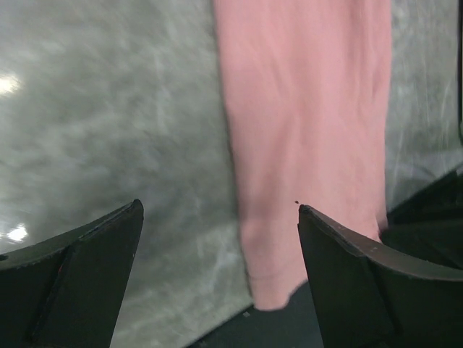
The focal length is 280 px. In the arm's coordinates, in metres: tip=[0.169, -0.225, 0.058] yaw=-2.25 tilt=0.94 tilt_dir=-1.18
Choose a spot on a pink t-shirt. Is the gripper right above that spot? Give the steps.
Pink t-shirt: pixel (304, 109)
Spot straight below the gripper: (183, 196)
Gap right in the image ≈ 0.107 m
Gap up in the image ≈ 0.065 m
Image right, in the arm's axes = (cos(yaw), sin(yaw)) = (cos(-2.25), sin(-2.25)) = (-0.628, -0.778)
Image up, in the arm's axes = (-sin(yaw), cos(yaw)) = (0.778, -0.628)
Move = gap right × image right + gap up × image up = 0.107 × (-0.628, -0.778) + 0.065 × (0.778, -0.628) = (-0.017, -0.124) m
New position = tip + move = (0.169, -0.225) + (-0.017, -0.124) = (0.152, -0.349) m
Distance to move = √((-0.017)² + (-0.124)²) = 0.125 m
Lined up (within 0.02 m)? 0.125 ≥ 0.02, so no
